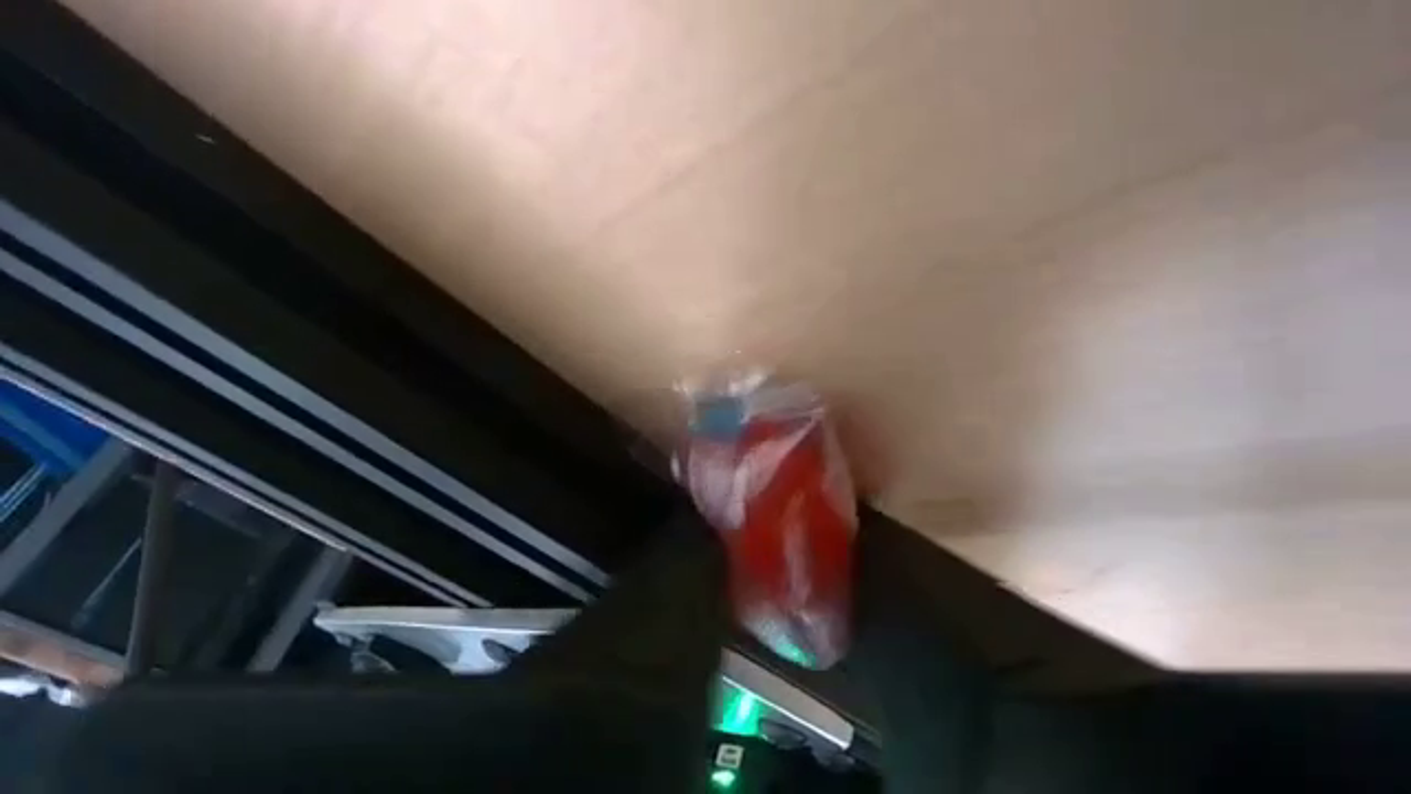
**Question:** What width must the gripper clear to close on the small red wrapped sweet seen at <768, 519> (centimeters)? Tell me briefly.
**Answer:** About 1.6 centimetres.

